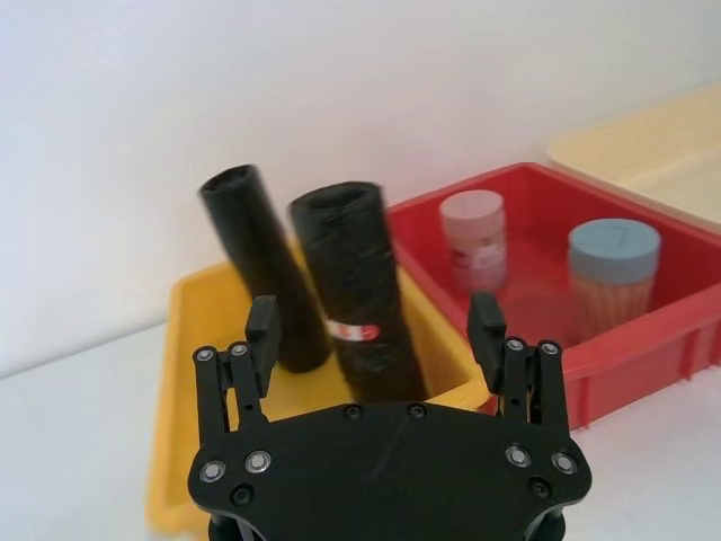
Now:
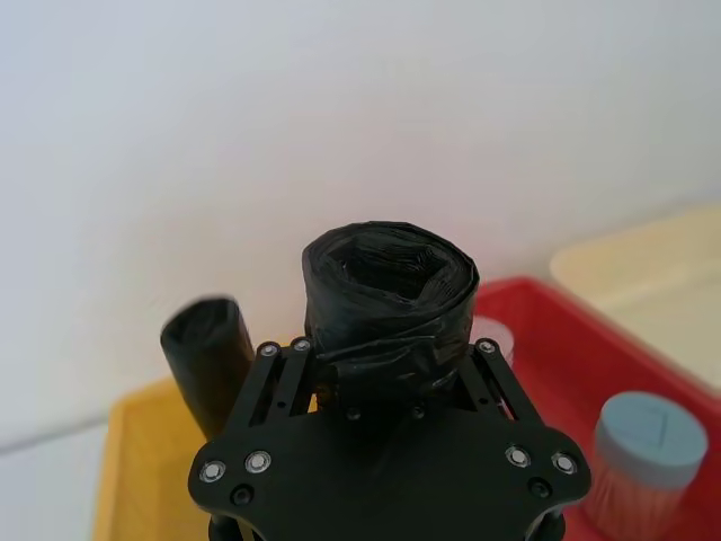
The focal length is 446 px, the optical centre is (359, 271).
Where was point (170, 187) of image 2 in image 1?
[201, 97]
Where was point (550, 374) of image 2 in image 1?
[552, 246]
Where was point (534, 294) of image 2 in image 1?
[531, 174]
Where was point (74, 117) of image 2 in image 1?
[121, 40]
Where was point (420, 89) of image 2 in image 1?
out of view
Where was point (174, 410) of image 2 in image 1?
[223, 291]
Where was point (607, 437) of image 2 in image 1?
[576, 250]
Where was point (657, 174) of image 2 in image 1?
[662, 61]
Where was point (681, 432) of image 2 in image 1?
[638, 236]
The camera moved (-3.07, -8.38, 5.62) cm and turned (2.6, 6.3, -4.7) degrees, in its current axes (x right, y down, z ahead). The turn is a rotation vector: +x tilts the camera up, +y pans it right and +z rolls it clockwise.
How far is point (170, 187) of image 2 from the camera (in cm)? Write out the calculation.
Same point in image 1: (201, 97)
Lens distortion: small
Without the rotation = (201, 97) rotated by (-2.6, -6.3, 4.7) degrees = (161, 98)
Disparity in y = 98 - 187 = -89 px
Pixels from centre = 98 - 271 = -173 px
Depth = (focal length * move down - pixels from centre * move ahead) / disparity = (446 * (-8.38) - (-173) * 5.62) / (-89) = (-3737.48 - (-972.26)) / (-89) = -2765.22 / (-89) = 31.1 cm
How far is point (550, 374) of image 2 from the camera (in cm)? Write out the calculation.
Same point in image 1: (552, 246)
Lens distortion: small
Without the rotation = (552, 246) rotated by (-2.6, -6.3, 4.7) degrees = (497, 280)
Disparity in y = 280 - 374 = -94 px
Pixels from centre = 280 - 271 = 9 px
Depth = (focal length * move down - pixels from centre * move ahead) / disparity = (446 * (-8.38) - 9 * 5.62) / (-94) = (-3737.48 - 50.58) / (-94) = -3788.06 / (-94) = 40.3 cm
